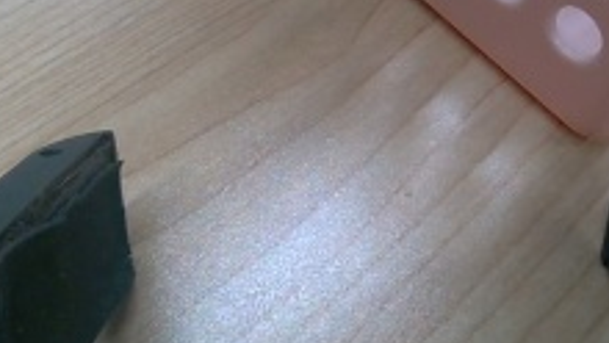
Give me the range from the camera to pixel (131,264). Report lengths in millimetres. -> about 103 mm
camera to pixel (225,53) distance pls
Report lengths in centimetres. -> about 12.2 cm
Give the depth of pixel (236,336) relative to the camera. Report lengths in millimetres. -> about 99 mm
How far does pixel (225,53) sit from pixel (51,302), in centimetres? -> about 6.6 cm
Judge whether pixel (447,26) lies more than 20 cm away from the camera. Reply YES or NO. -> NO
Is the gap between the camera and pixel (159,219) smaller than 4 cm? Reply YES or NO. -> NO
